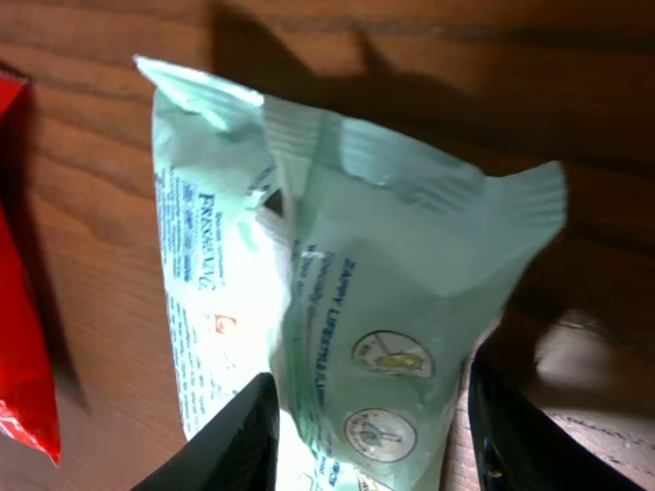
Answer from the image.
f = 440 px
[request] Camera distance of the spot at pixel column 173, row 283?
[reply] 10.1 centimeters
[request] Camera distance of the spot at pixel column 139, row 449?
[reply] 19.4 centimeters
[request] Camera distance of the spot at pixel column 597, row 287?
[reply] 7.4 centimeters
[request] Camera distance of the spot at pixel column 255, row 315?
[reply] 8.8 centimeters
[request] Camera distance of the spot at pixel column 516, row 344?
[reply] 8.6 centimeters
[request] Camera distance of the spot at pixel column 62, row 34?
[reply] 12.9 centimeters
